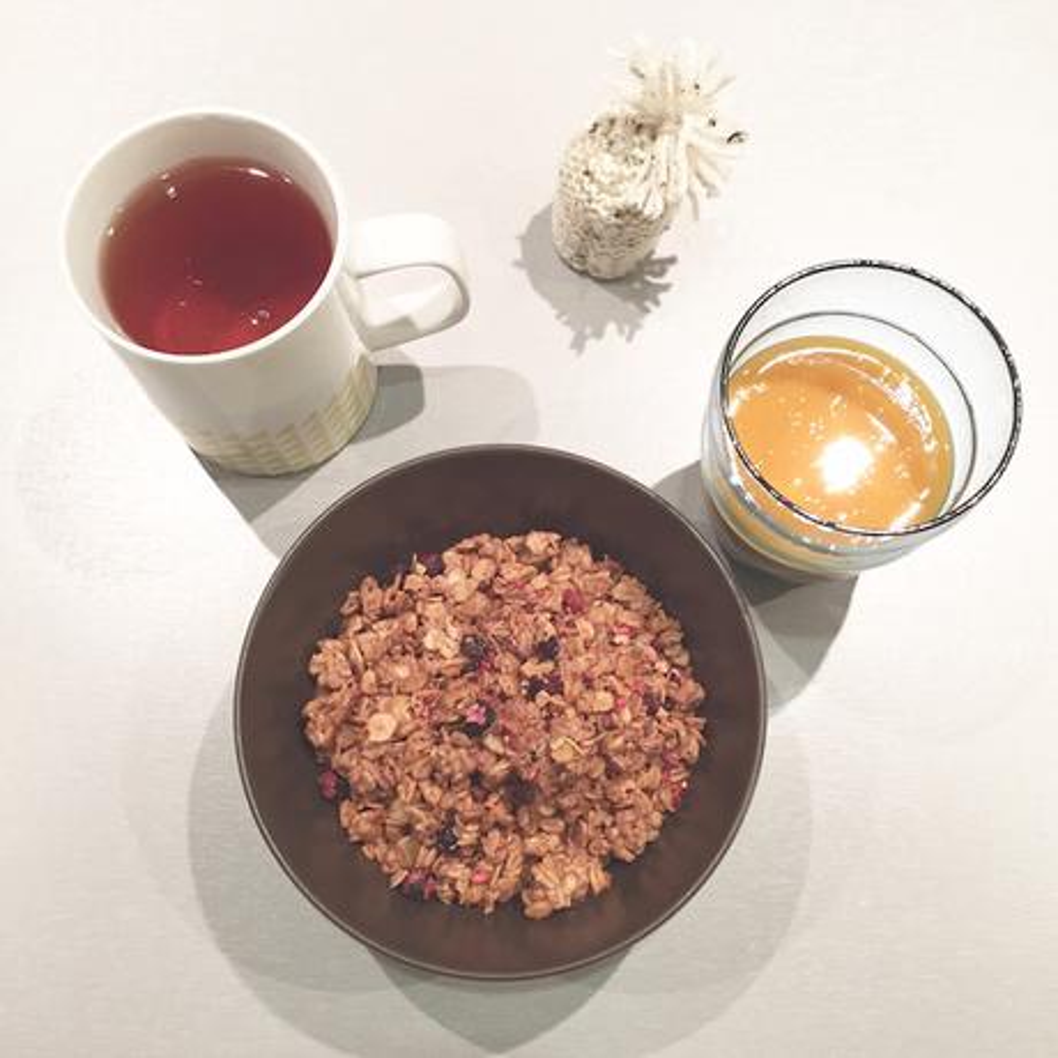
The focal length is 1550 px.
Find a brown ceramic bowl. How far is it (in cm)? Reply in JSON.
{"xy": [433, 525], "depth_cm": 49.2}
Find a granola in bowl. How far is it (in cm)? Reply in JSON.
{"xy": [502, 721], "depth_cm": 45.7}
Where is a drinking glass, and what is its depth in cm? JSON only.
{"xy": [907, 339], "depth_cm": 49.2}
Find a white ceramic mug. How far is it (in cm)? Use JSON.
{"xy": [307, 350], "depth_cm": 44.3}
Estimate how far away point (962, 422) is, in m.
0.49
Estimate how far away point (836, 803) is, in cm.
50.6
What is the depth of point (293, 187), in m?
0.46
